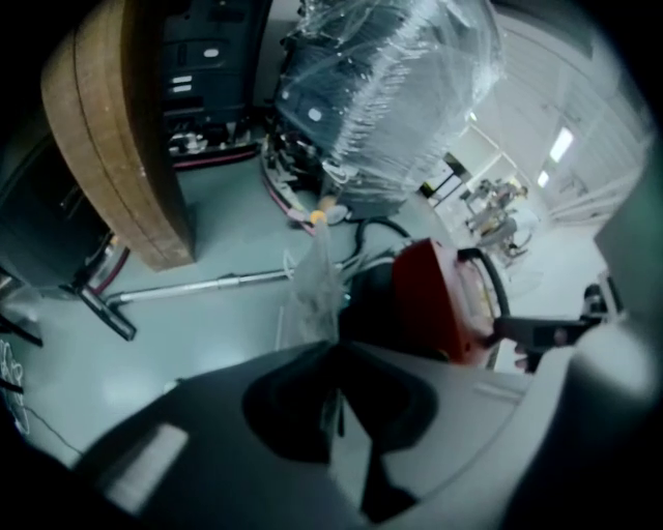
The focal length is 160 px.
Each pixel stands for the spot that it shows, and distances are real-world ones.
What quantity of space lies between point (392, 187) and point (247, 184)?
2.178 ft

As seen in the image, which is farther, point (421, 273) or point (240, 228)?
point (240, 228)

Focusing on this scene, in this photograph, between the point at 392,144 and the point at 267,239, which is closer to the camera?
the point at 392,144

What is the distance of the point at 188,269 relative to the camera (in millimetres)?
395

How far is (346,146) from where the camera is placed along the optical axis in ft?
1.283

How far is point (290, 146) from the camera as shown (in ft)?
1.754

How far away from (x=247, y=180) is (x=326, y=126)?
1.559ft

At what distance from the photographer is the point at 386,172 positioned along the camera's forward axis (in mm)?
515

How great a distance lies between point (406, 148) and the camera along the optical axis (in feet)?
1.419

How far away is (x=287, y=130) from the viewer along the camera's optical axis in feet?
1.634

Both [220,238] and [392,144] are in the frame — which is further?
[220,238]

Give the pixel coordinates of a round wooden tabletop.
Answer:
(113, 136)

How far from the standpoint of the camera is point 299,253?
1.932 feet

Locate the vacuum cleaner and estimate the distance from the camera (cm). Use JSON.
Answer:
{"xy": [440, 294], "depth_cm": 12.9}

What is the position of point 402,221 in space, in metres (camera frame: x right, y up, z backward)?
(0.495, 0.308, -1.025)

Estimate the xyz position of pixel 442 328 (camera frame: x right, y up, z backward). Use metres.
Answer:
(0.100, -0.058, -0.118)

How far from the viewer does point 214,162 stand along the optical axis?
57.6 centimetres

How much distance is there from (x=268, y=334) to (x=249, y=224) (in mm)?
411

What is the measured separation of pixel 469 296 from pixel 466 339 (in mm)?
64
